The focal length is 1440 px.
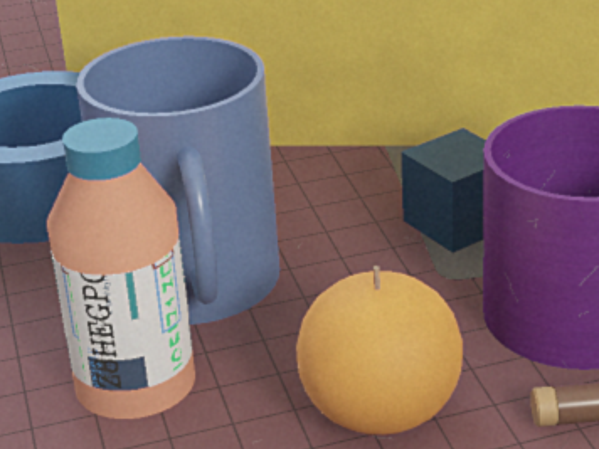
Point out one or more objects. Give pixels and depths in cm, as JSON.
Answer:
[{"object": "bottle", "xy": [120, 276], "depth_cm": 59.2}, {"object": "mug", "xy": [581, 249], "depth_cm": 60.5}]

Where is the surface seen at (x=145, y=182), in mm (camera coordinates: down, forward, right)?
(-17, 595, -63)

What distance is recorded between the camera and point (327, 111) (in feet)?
2.70

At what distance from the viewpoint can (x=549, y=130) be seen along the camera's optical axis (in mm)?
671

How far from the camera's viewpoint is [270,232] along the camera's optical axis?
69.5 cm

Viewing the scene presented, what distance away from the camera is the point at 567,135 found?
2.208ft

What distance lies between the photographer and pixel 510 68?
795 mm

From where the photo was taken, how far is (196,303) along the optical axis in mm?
682

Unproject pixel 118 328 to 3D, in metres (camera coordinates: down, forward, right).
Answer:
(0.043, 0.605, -0.075)

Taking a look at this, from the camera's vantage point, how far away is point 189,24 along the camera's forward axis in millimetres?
804

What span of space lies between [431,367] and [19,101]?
0.34m

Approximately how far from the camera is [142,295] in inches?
23.62
